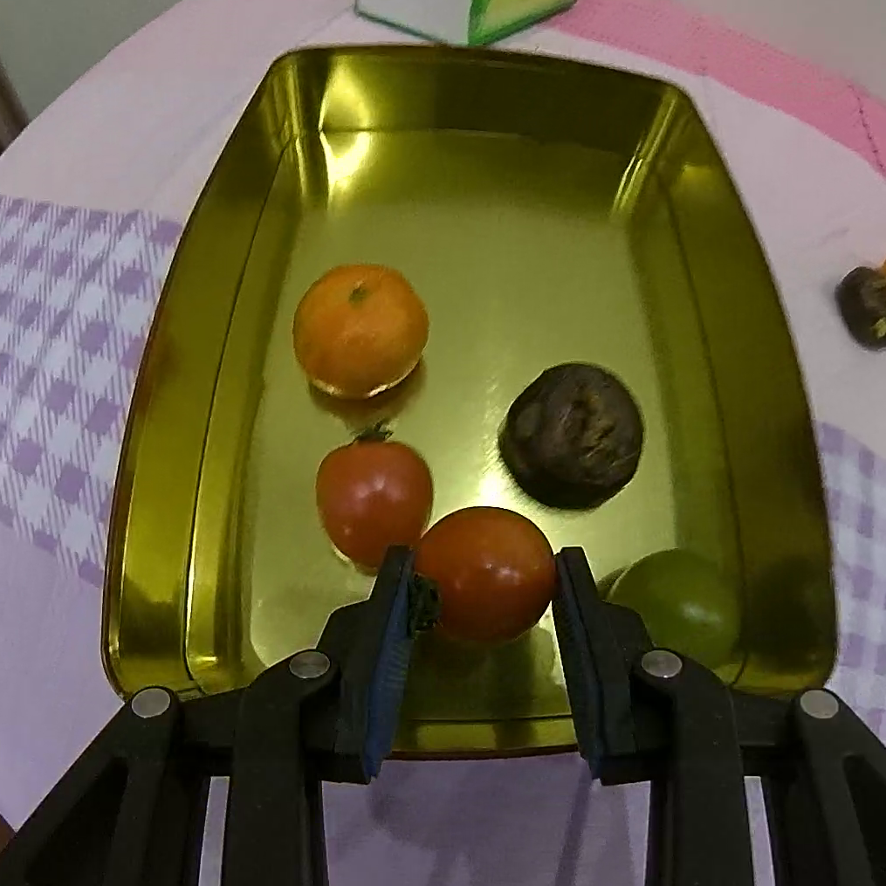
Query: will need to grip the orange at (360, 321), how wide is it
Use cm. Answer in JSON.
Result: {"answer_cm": 4.0}
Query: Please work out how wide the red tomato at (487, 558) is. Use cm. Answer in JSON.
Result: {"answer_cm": 2.5}
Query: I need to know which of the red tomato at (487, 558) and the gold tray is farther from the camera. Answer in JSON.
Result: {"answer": "gold tray"}
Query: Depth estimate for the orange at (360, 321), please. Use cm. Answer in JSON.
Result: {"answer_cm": 14.5}
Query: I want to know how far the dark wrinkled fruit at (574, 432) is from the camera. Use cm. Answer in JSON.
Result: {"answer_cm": 14.8}
